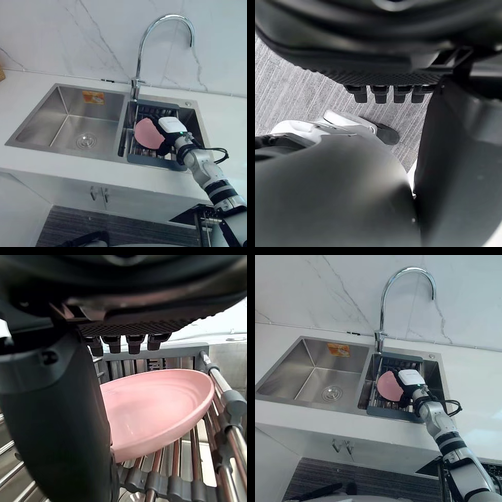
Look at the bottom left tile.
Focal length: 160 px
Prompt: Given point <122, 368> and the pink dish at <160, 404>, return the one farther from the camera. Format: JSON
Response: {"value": "point <122, 368>"}

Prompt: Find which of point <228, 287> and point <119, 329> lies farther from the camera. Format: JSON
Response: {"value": "point <119, 329>"}

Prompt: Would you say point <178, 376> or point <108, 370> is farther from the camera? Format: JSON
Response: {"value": "point <108, 370>"}

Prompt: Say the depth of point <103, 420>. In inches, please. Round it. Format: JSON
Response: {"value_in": 3}

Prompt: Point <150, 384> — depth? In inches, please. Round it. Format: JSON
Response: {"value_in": 10}

